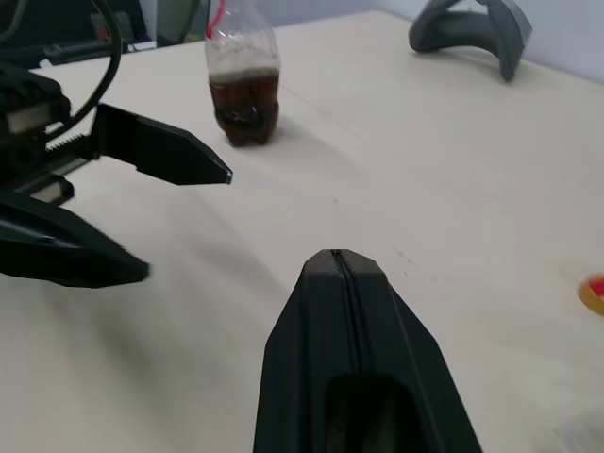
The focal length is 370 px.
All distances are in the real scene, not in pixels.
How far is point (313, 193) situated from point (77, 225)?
0.249 metres

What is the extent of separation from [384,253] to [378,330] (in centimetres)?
23.3

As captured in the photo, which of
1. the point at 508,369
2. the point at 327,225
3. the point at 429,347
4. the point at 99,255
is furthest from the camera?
the point at 327,225

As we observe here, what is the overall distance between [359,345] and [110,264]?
84mm

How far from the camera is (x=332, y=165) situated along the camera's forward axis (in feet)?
1.262

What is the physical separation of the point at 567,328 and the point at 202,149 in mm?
246

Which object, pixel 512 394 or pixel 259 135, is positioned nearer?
pixel 512 394

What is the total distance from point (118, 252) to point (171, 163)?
0.082m

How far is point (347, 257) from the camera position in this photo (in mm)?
85

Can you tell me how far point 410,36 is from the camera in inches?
23.78

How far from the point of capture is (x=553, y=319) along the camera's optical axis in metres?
0.245

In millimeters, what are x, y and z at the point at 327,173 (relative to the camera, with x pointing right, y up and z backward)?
(32, 52, -374)

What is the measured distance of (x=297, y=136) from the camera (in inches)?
16.80

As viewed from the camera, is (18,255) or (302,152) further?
(302,152)

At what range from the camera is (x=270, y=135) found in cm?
39.4

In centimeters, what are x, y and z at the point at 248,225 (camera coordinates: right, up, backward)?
(-3.9, 0.1, -31.6)

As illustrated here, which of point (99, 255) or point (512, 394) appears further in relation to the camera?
point (512, 394)

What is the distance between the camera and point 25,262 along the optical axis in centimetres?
11.5

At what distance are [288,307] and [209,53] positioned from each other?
327 millimetres

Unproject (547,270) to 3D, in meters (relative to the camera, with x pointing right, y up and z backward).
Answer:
(0.185, -0.032, -0.278)

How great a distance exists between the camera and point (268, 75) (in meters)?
0.363

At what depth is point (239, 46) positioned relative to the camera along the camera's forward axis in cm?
34.4

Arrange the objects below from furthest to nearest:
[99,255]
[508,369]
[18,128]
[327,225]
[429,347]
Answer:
[327,225]
[508,369]
[18,128]
[99,255]
[429,347]
